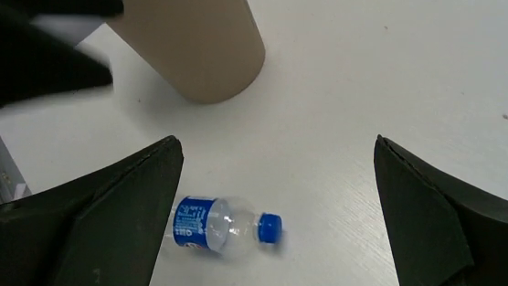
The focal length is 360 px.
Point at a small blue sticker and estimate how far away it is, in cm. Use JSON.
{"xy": [189, 224], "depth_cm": 38.3}
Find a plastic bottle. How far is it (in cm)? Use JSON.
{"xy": [224, 226], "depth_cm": 39.2}
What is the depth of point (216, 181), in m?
0.47
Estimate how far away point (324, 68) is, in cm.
52.4
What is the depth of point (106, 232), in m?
0.09
